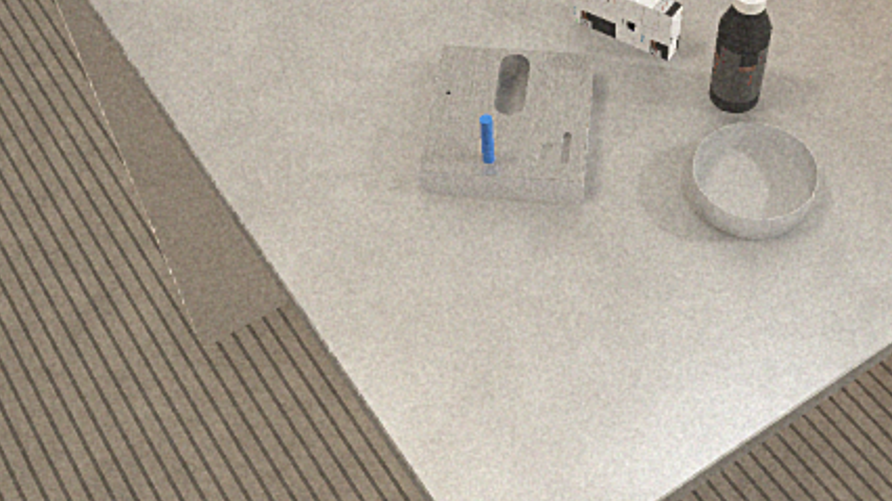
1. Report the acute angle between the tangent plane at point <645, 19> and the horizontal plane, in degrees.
89
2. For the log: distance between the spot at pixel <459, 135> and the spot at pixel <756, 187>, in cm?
28.1
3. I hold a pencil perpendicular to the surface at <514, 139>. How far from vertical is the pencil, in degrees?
0
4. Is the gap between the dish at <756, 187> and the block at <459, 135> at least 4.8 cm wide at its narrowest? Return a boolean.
true
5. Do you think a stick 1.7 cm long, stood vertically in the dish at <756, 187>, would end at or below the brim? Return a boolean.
true
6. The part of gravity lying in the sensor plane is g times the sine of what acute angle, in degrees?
36
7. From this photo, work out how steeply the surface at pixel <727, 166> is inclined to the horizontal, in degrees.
0
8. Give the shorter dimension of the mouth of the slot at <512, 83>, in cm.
2.9
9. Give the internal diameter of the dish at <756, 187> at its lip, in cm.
11.2
